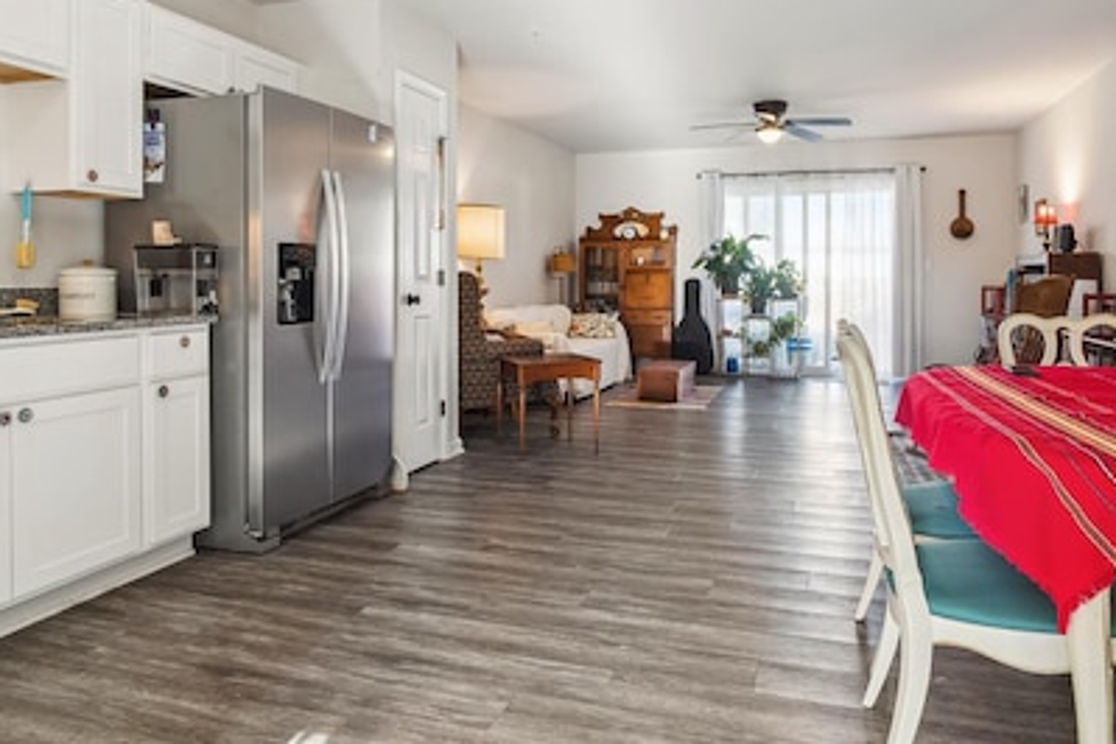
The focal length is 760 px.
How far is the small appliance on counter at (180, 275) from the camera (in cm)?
300.8
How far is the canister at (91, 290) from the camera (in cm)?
287.9
